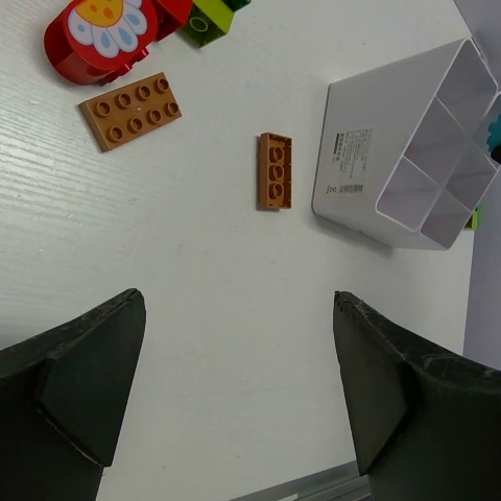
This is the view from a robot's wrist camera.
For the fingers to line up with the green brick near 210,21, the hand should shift 2.5 cm to the left.
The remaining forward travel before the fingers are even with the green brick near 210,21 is 22.0 cm.
